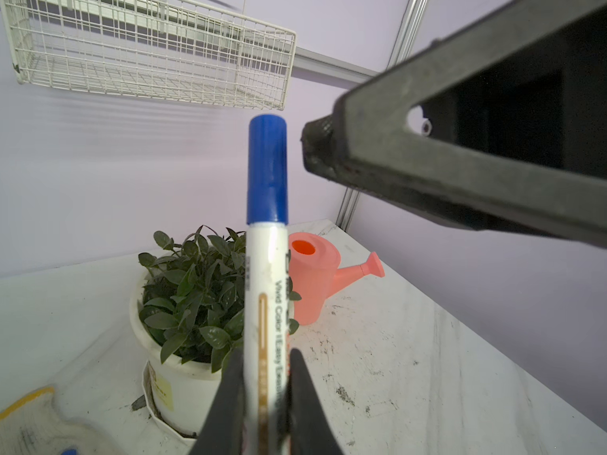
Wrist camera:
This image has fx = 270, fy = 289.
A robot ignoring depth compares the image sizes of the pink watering can located at <318, 279> and the blue cap located at <268, 184>. Would it overestimate or underestimate the true size of the blue cap located at <268, 184> relative to the pink watering can located at <318, 279>?
A) underestimate B) overestimate
Answer: B)
Would a stick that only spans the distance from the camera to the pink watering can located at <318, 279> be long enough to touch the blue cap located at <268, 184> from the camera?
A) no B) yes
Answer: B)
In pixel coordinates with the origin at the top-left and y increasing downward, which has the larger y value: the pink watering can located at <318, 279> or the blue cap located at <268, 184>?
A) the pink watering can B) the blue cap
Answer: A)
